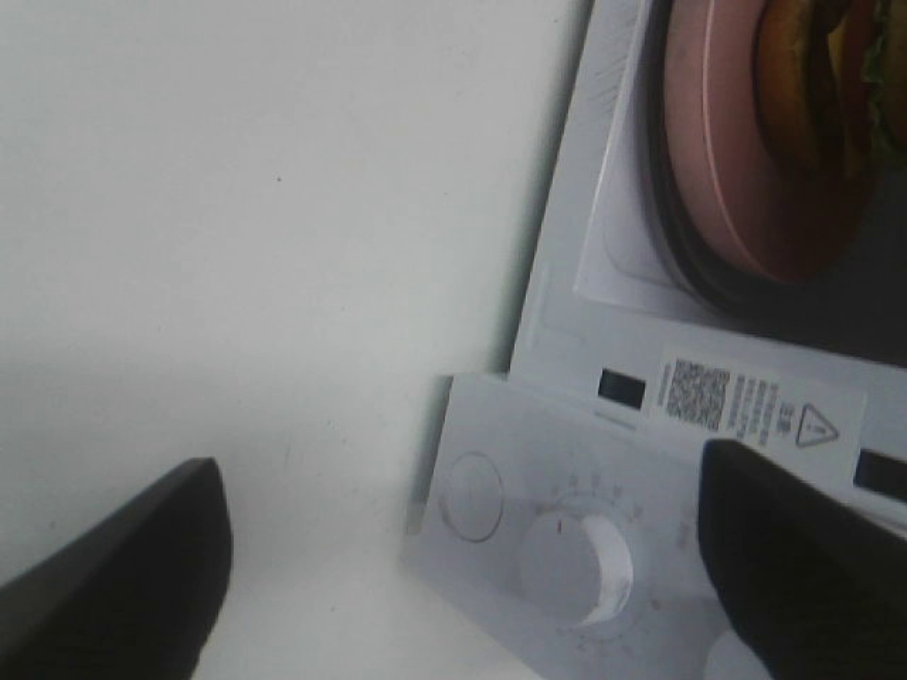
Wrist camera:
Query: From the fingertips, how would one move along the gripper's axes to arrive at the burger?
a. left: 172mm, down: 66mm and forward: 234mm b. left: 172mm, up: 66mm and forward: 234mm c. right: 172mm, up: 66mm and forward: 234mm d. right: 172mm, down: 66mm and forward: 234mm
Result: c.
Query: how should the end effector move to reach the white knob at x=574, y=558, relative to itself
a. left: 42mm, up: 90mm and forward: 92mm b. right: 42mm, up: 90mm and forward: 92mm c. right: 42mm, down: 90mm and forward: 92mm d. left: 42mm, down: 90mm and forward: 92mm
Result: c.
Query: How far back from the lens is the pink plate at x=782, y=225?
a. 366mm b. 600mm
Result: a.
